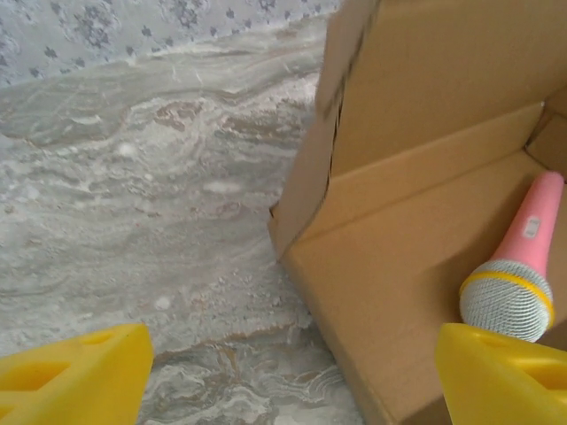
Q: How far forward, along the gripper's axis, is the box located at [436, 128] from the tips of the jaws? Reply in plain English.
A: 18.1 centimeters or so.
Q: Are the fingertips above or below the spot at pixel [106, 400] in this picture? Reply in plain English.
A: The fingertips appear above the spot at pixel [106, 400] in the picture.
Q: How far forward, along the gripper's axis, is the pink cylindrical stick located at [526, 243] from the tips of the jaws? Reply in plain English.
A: 14.3 centimeters or so.
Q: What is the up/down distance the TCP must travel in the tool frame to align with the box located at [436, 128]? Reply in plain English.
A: Roughly 2.0 centimeters up.
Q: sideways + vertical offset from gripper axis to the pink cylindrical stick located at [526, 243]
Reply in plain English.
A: Shift 16.6 centimeters to the right and 5.2 centimeters down.
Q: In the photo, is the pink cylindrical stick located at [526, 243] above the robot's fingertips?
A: Yes.
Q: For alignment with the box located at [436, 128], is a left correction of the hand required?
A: No
